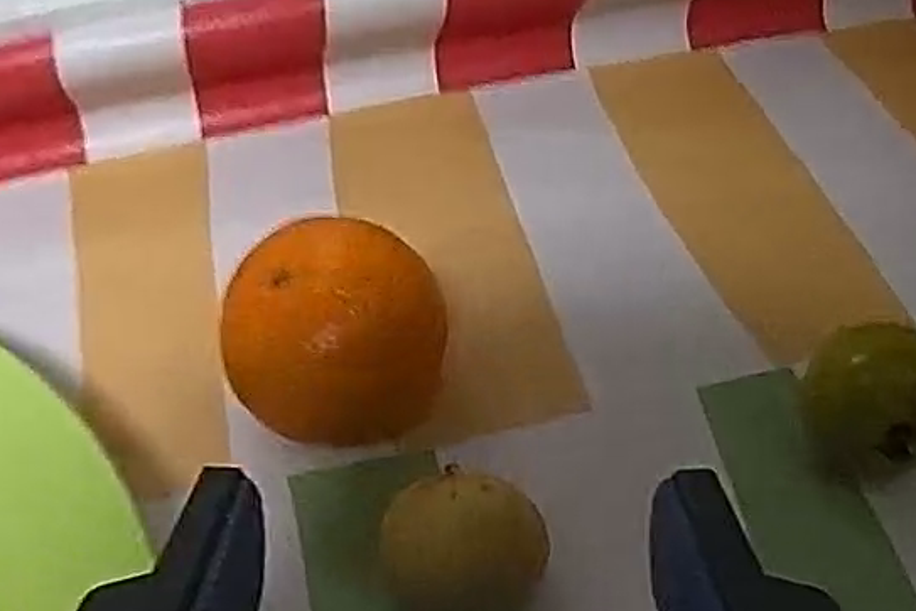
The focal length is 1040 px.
How much is the width of the large orange near (331, 306)?

3.9 centimetres

camera to the lime-green plate near (22, 519) distance pls

16.0 centimetres

I'd like to know the distance between the lime-green plate near (22, 519) and the large orange near (331, 306).

6.5 centimetres

Estimate depth: the large orange near (331, 306).

17.3 centimetres

